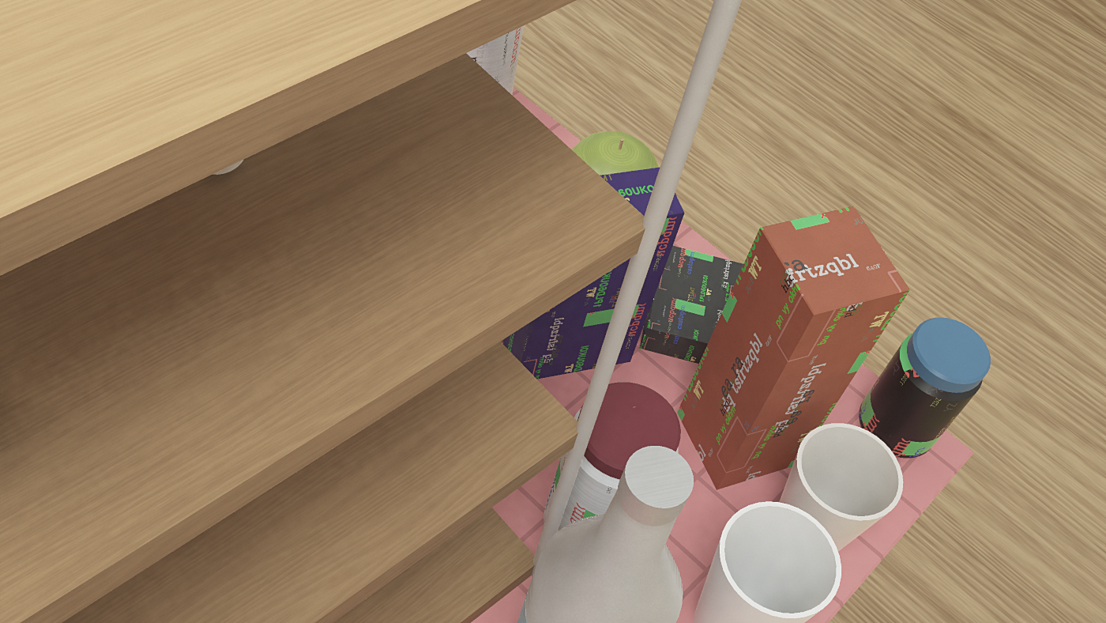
Query: Taking depth into account, what's the distance between the cup at (844,480) and the box at (688,303), in centimetres? Just the number.
Result: 17.9
Query: I want to know how far the cup at (844,480) is from the camera. (in centimetres) Just the number.
Result: 83.3
Query: is the camera less than 200 cm away from the jar at (925,386)
Reply YES or NO.
Result: YES.
Query: Give me the direct distance from the jar at (925,386) to the point at (955,240). (in centimetres) Just the number.
Result: 131.3
Query: closest to cam between the box at (688,303) and the point at (84,223)?
Result: point at (84,223)
Query: How big is the depth gap between the point at (681,3) and the point at (514,548), in centimetres? Just the number.
Result: 153.2
